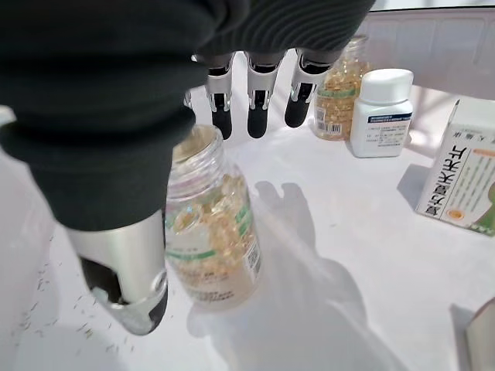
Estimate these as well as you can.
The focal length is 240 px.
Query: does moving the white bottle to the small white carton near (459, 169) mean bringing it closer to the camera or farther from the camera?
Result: closer
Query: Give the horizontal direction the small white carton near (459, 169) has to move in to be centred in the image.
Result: left
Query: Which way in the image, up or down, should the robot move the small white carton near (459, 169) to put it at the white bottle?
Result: up
